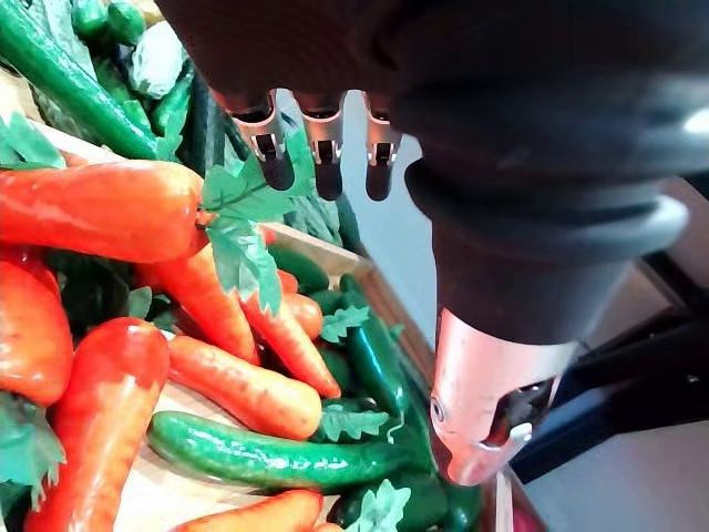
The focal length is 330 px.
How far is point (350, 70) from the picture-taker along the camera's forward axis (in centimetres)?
6.6

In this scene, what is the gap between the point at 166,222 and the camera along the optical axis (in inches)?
6.13

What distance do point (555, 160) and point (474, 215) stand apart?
18 mm

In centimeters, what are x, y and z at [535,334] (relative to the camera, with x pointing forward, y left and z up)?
(8.1, -4.2, -1.4)

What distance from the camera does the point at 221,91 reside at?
0.08 meters

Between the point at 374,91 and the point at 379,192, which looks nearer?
the point at 374,91

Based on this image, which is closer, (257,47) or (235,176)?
(257,47)

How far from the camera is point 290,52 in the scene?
6.5cm

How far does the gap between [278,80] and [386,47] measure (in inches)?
1.21

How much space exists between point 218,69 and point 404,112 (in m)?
0.04

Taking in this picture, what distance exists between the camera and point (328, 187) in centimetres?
17.8

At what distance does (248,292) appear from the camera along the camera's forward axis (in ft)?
0.61

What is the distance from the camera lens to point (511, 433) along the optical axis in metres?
0.12

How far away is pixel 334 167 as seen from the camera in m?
0.17

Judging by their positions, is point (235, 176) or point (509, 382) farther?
point (235, 176)

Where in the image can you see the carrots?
(100,211)

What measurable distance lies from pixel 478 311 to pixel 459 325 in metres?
0.01

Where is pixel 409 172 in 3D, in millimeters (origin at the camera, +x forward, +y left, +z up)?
(78, -11, 24)
